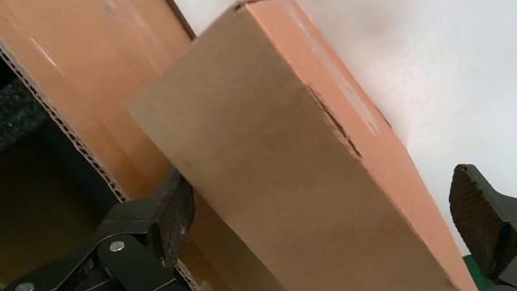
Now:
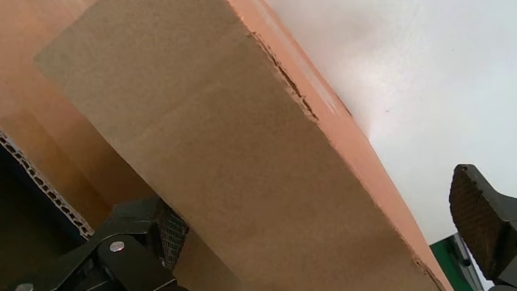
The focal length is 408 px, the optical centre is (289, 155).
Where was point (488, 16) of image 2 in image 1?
out of view
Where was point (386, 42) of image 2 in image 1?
[426, 56]
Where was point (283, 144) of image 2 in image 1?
[339, 170]
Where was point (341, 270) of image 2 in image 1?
[387, 283]
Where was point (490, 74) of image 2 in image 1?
out of view
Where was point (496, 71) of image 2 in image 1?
out of view
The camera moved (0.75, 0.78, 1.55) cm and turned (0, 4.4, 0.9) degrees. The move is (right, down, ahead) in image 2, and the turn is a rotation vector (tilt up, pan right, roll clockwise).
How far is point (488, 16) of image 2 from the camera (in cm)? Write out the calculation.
Same point in image 1: out of view, so can't triangulate
Estimated depth: about 31.7 cm
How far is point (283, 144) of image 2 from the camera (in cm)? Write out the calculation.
Same point in image 1: (339, 170)
Lens distortion: small
Corrected for the turn = (339, 170) rotated by (0, -4.4, -0.9) degrees = (308, 169)
Parallax in x = 308 - 283 = 25 px
Pixels from centre = 308 - 289 = 19 px
Depth = (focal length * move right - pixels from centre * move ahead) / parallax = (408 * 0.75 - 19 * 1.55) / 25 = (306 - 29.45) / 25 = 276.55 / 25 = 11.1 cm
